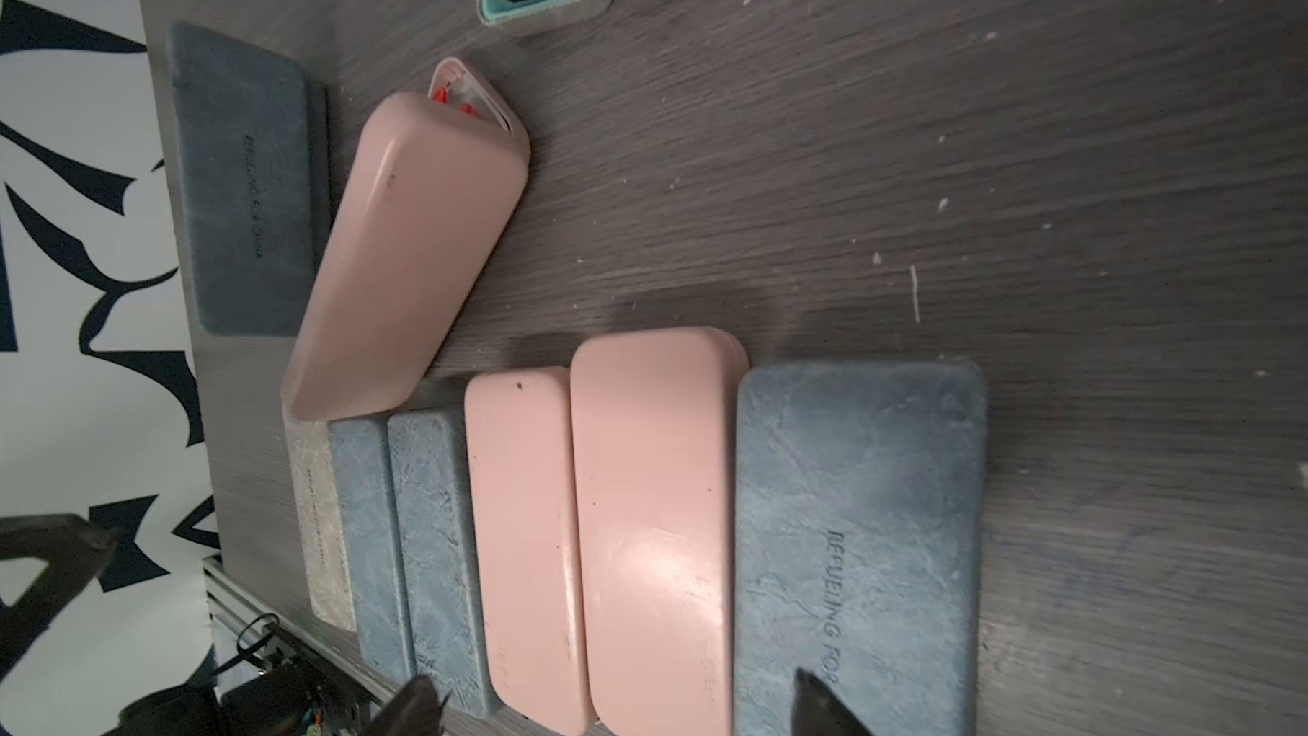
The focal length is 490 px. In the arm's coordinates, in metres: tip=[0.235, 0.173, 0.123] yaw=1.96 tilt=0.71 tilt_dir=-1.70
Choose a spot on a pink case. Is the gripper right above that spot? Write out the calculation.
Pink case: pixel (656, 383)
Going straight down, the gripper lands at: (775, 562)
Error right in the image: about -0.047 m
Error up in the image: about 0.052 m
Image right, in the arm's axes = (cos(yaw), sin(yaw)) = (cos(1.96), sin(1.96)) = (-0.379, 0.925)
Image up, in the arm's axes = (-sin(yaw), cos(yaw)) = (-0.925, -0.379)
Move = error right * image right + error up * image up = -0.047 * (-0.379, 0.925) + 0.052 * (-0.925, -0.379) = (-0.030, -0.063) m
Target = tip + move = (0.235, 0.173) + (-0.030, -0.063) = (0.205, 0.110) m
Distance to move = sqrt((-0.030)^2 + (-0.063)^2) = 0.070 m
Lined up (within 0.02 m)? 0.070 >= 0.02, so no
